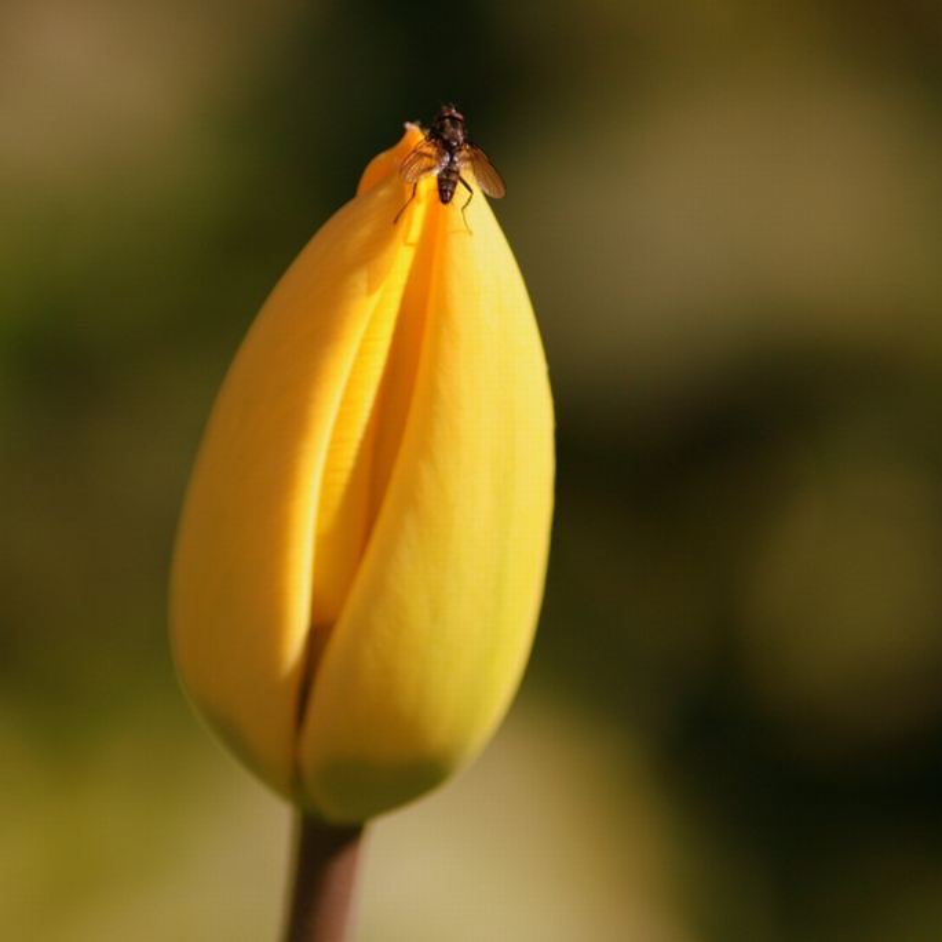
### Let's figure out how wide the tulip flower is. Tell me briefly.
1.0 inches wide.

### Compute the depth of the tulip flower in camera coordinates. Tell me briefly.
Roughly 5.0 inches from the viewpoint.

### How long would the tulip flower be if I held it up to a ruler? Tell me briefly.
It's about 1.9 inches long.

